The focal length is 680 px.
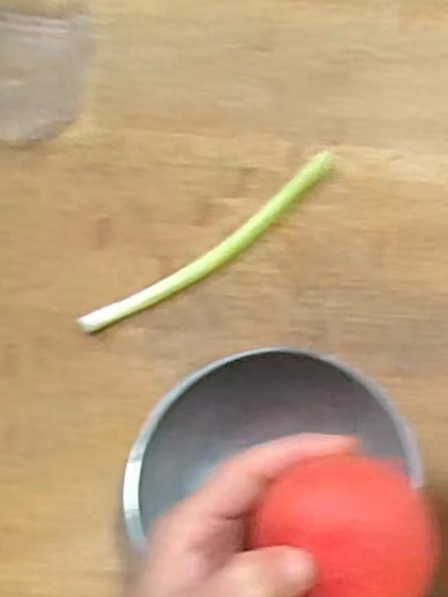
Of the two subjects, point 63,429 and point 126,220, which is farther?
point 126,220

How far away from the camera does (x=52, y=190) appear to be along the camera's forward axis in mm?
496

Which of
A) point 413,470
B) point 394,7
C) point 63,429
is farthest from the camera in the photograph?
point 394,7

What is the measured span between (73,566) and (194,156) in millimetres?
272

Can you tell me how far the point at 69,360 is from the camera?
1.469 feet

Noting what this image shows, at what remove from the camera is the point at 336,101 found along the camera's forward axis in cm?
50.4

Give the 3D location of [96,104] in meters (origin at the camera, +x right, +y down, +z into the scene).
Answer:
(-0.079, -0.121, 0.520)

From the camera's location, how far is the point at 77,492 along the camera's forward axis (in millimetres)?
411

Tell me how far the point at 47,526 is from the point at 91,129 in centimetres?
26.2

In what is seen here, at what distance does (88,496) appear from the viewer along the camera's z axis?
40.9 centimetres

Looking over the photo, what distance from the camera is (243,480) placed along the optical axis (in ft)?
0.813

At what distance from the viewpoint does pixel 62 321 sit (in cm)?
45.7

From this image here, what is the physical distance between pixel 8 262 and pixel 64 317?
0.171 ft

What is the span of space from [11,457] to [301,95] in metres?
0.305

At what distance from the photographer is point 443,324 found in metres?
0.415

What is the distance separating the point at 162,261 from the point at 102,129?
0.355ft

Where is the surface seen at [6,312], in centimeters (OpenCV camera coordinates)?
(-13.2, 1.4, 46.5)

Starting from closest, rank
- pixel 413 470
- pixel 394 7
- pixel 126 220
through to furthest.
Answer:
1. pixel 413 470
2. pixel 126 220
3. pixel 394 7

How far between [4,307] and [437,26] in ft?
1.135

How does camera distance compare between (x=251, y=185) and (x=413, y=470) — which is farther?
(x=251, y=185)

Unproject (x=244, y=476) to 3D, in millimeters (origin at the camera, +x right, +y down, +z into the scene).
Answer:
(7, 66, 248)

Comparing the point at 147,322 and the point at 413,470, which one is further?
the point at 147,322

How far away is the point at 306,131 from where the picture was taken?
1.630 ft
